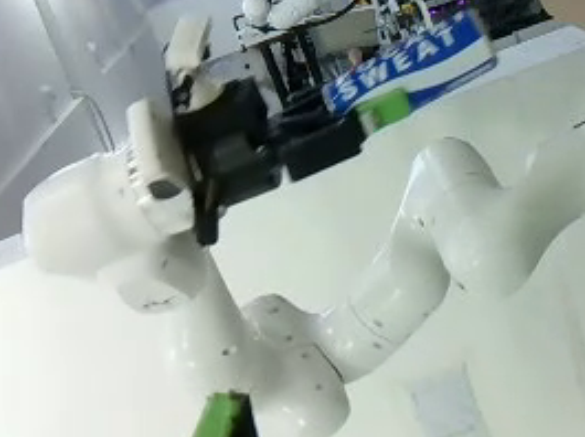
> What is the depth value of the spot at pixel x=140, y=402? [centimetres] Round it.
About 226cm from the camera.
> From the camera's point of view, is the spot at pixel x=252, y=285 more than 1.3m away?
Yes.
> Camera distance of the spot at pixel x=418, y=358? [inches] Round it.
It's about 88in away.
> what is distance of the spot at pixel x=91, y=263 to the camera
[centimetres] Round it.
The depth is 67cm.
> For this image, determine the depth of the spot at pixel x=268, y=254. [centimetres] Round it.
It's 204cm away.
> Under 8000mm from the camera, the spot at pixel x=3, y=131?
Yes.
